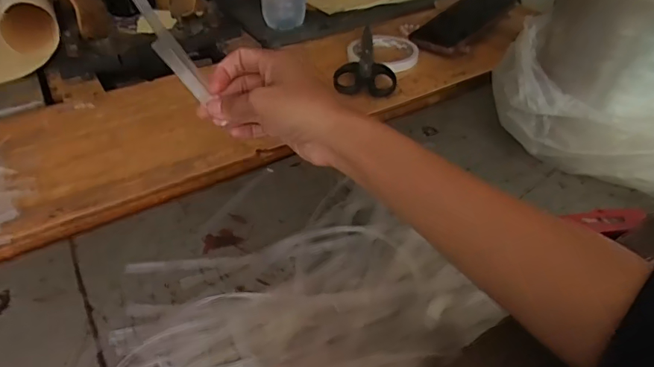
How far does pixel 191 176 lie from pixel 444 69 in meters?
0.358

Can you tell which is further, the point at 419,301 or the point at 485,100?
the point at 485,100

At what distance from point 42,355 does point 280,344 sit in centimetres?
16.2

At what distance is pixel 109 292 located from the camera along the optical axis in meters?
0.343

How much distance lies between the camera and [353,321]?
308mm

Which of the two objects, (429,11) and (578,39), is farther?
(429,11)

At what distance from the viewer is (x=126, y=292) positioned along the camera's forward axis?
341 mm

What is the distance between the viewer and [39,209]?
0.396 metres

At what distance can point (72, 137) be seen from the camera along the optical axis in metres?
0.477

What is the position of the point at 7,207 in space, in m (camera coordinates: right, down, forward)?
(-0.276, 0.021, 0.394)

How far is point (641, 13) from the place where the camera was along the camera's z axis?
0.381 meters

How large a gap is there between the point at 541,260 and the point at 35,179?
43.2 centimetres

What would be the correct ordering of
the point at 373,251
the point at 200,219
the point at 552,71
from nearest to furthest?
the point at 373,251
the point at 200,219
the point at 552,71

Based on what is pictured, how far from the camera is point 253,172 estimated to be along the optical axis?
0.450 m

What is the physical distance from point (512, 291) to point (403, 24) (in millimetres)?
565

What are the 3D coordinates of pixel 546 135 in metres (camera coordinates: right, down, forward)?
(0.216, -0.048, 0.442)

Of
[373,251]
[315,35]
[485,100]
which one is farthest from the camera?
[315,35]

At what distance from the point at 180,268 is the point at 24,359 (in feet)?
0.371

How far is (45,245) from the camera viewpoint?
1.246 ft

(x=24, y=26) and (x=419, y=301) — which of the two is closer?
(x=419, y=301)

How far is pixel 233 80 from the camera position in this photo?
34.9 centimetres

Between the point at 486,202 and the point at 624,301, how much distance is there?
0.077 metres

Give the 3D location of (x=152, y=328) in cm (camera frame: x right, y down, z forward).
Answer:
(-12.2, 10.2, 31.9)
